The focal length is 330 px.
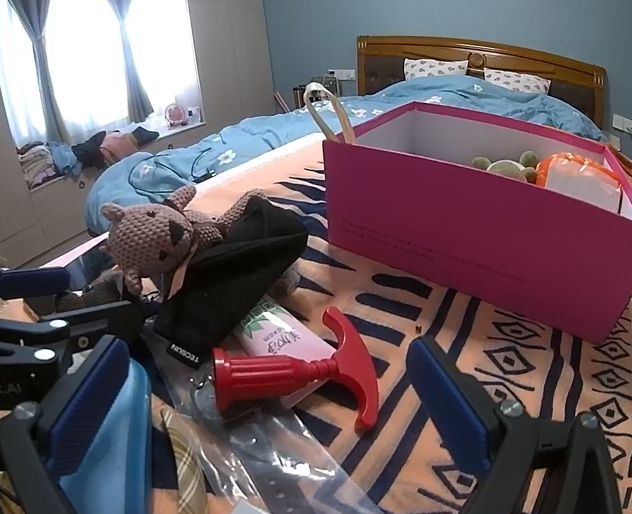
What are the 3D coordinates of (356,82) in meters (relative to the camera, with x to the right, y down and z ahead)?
(0.351, -1.327, 2.302)

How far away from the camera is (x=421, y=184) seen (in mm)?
241

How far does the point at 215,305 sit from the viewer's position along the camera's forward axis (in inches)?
8.53

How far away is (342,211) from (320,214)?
79mm

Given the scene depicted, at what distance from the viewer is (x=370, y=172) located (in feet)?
0.864

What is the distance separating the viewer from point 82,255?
1.079 ft

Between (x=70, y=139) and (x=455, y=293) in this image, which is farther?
(x=70, y=139)

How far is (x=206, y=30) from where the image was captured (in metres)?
2.059

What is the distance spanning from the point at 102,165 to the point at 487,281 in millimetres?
2233

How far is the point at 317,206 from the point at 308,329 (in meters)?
0.206

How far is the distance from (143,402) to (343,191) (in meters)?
0.229

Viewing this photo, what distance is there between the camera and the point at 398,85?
5.573 feet

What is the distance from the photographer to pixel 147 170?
0.900 metres

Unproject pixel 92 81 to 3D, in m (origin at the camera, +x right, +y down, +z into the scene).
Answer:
(-1.538, -1.255, 1.714)

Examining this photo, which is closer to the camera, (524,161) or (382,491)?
(382,491)

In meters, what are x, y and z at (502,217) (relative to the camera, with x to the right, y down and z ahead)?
(0.136, -0.027, 0.212)

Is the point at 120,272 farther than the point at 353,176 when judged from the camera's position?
No

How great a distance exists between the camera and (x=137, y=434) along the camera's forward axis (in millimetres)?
137

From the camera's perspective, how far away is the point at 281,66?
2631 mm

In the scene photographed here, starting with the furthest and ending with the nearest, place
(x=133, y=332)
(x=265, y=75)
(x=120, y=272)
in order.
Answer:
1. (x=265, y=75)
2. (x=120, y=272)
3. (x=133, y=332)

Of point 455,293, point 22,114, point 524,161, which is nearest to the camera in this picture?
point 455,293

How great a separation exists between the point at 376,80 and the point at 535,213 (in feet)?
7.532

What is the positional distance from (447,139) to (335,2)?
2391 millimetres
